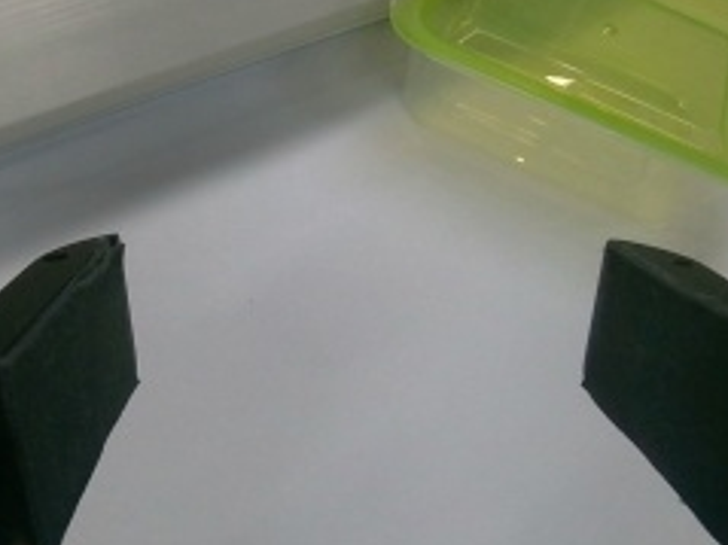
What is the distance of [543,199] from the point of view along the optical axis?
0.28 m

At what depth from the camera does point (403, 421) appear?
220 millimetres

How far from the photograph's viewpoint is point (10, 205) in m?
0.23

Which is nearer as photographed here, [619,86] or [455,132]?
[619,86]

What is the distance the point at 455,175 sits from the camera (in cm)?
28.0

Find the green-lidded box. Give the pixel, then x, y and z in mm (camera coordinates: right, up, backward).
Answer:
[604,47], at (92, 87, -265)

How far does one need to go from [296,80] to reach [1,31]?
0.12 m

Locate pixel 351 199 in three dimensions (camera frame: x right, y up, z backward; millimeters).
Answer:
(-5, 28, -261)

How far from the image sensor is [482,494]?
0.21 meters

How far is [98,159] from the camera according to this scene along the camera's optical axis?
9.60 inches

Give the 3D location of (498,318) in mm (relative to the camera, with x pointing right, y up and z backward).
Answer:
(49, -17, -249)

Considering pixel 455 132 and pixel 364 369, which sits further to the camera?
pixel 455 132

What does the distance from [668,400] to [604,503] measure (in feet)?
0.48

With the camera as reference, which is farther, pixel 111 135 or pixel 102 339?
pixel 111 135

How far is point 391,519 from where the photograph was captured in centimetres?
20.3

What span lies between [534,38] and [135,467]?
209 mm

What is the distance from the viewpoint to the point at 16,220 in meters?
0.22

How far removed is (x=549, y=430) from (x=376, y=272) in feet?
0.27
